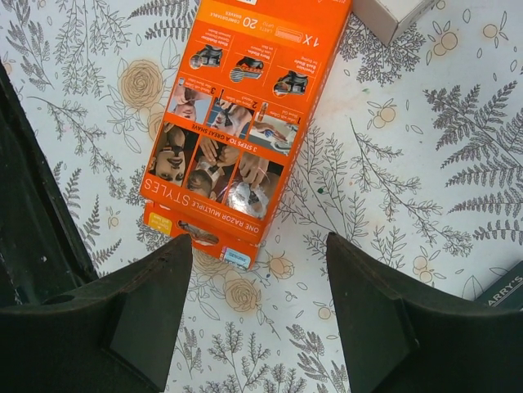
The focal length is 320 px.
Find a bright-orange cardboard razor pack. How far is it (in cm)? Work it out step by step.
Location: (258, 57)
Edges: (173, 91), (303, 136)
Span in pixels = sqrt((303 - 173)^2 + (136 - 91)^2) = 138 px
Actual span ≈ 9.8 cm
Depth = focal length * actual span / span in pixels = 320 * 9.8 / 138 = 22.7 cm
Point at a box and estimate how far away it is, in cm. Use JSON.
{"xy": [387, 18], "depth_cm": 19.2}
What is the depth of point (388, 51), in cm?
21.8
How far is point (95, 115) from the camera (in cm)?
27.1
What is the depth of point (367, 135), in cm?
22.4
